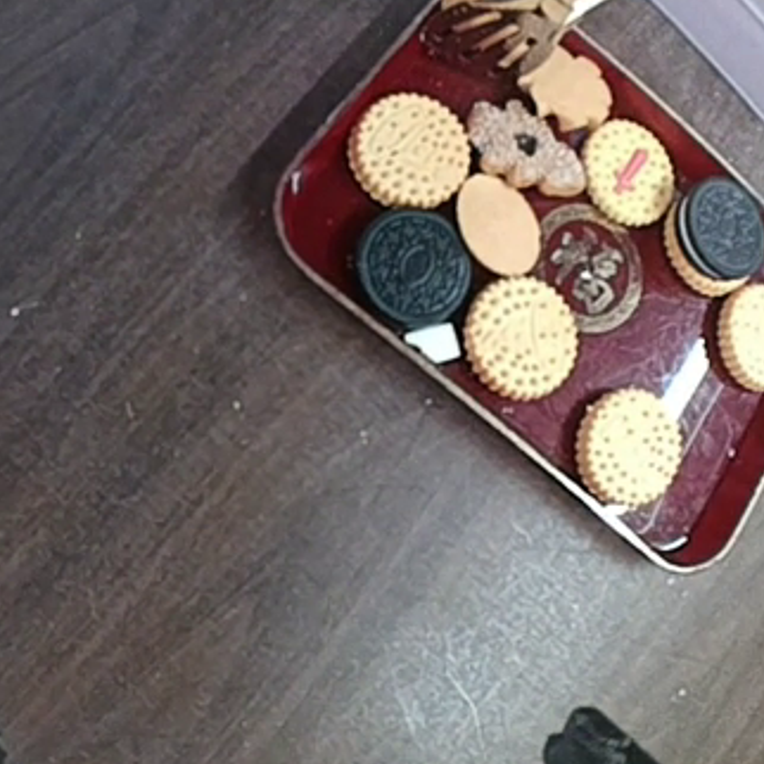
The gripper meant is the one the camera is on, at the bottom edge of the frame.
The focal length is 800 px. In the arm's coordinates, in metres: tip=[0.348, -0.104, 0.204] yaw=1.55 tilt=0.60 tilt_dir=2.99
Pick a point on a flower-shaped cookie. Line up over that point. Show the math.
Flower-shaped cookie: at (518, 143)
Going straight down, the gripper lands at: (226, 576)
Offset right in the image: about 0.115 m
Offset up in the image: about 0.171 m
Image right, in the arm's axes = (cos(yaw), sin(yaw)) = (cos(1.55), sin(1.55)) = (0.021, 1.000)
Image up, in the arm's axes = (-sin(yaw), cos(yaw)) = (-1.000, 0.021)
Move = offset right * image right + offset up * image up = 0.115 * (0.021, 1.000) + 0.171 * (-1.000, 0.021) = (-0.169, 0.119) m
New position = tip + move = (0.348, -0.104) + (-0.169, 0.119) = (0.179, 0.015) m
Length of the move = sqrt((-0.169)^2 + 0.119^2) = 0.207 m
Lined up to begin with (within 0.02 m)? 0.207 >= 0.02, so no
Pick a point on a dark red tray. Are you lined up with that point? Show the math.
Dark red tray: at (734, 428)
Going straight down, the gripper lands at: (226, 576)
Offset right in the image: about 0.226 m
Offset up in the image: about 0.055 m
Image right, in the arm's axes = (cos(yaw), sin(yaw)) = (cos(1.55), sin(1.55)) = (0.021, 1.000)
Image up, in the arm's axes = (-sin(yaw), cos(yaw)) = (-1.000, 0.021)
Move = offset right * image right + offset up * image up = 0.226 * (0.021, 1.000) + 0.055 * (-1.000, 0.021) = (-0.050, 0.227) m
New position = tip + move = (0.348, -0.104) + (-0.050, 0.227) = (0.298, 0.123) m
Length of the move = sqrt((-0.050)^2 + 0.227^2) = 0.232 m
Lined up (within 0.02 m)? 0.232 >= 0.02, so no
